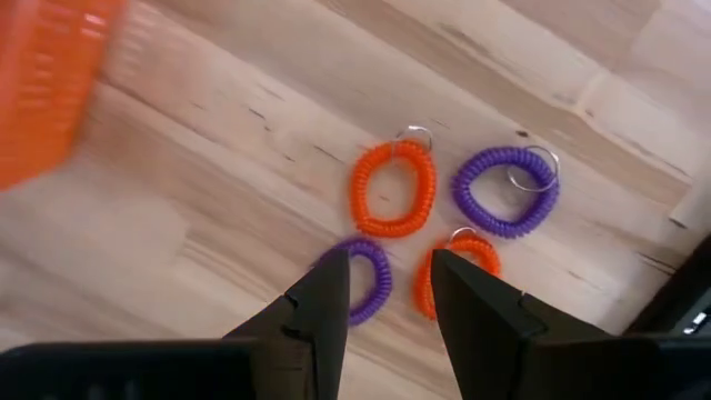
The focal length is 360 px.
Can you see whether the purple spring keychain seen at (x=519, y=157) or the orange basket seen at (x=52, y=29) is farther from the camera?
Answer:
the purple spring keychain
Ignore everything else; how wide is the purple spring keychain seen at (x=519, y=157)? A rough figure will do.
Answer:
0.06 metres
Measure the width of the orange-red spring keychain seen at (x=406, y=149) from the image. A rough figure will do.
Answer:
0.05 metres
